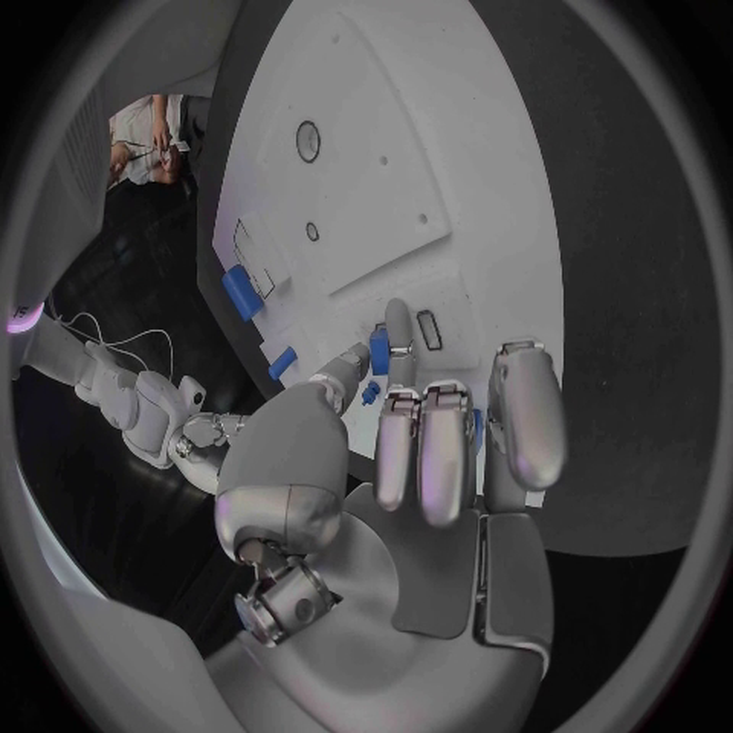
<question>Which is at less depth: the spot at (399, 196) or the spot at (301, 287)? Use a full sentence.</question>
<answer>Measured from the camera, the closer of the spot at (399, 196) and the spot at (301, 287) is the spot at (399, 196).</answer>
<question>In this image, which is closer: the spot at (474, 313) or the board at (382, 154)? Use a full sentence.</question>
<answer>Checking the spot at (474, 313) against the board at (382, 154), the one with less depth is the board at (382, 154).</answer>
<question>Pick the nearer of the spot at (306, 271) and the spot at (368, 445). Use a full sentence.</question>
<answer>For the spot at (306, 271) versus the spot at (368, 445), closer to the camera is the spot at (306, 271).</answer>
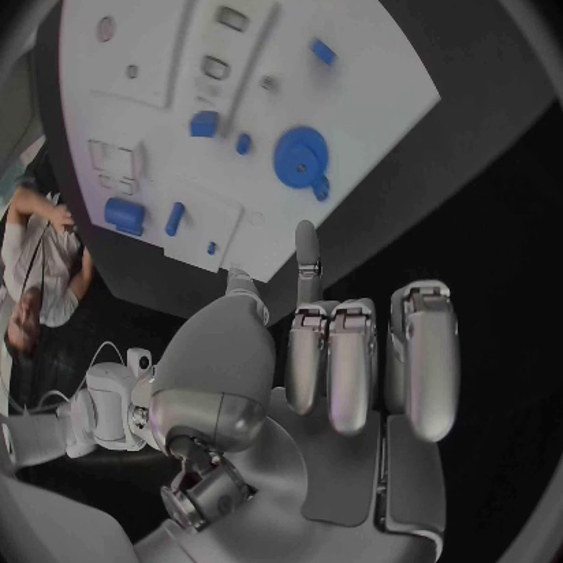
<question>Which is at less depth: the spot at (185, 159) or the spot at (332, 97)? Use a full sentence.</question>
<answer>Measured from the camera, the closer of the spot at (185, 159) and the spot at (332, 97) is the spot at (332, 97).</answer>
<question>Pick the nearer of the spot at (369, 205) and the spot at (168, 97). Use a full sentence.</question>
<answer>For the spot at (369, 205) versus the spot at (168, 97), closer to the camera is the spot at (168, 97).</answer>
